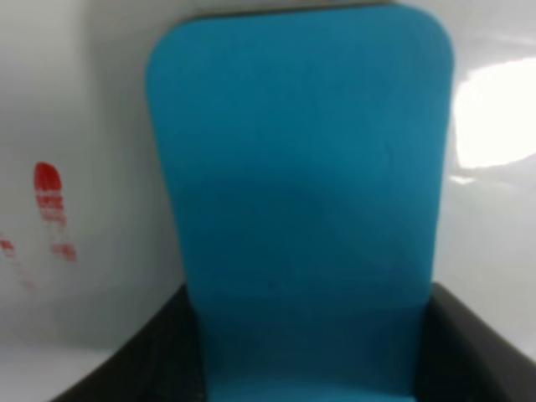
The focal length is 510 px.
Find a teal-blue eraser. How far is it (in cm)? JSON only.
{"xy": [301, 184], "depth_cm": 9.3}
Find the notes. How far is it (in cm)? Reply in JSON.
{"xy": [49, 210], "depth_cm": 11.1}
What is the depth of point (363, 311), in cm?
10.3
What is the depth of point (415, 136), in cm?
8.9
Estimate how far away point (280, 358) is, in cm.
10.7
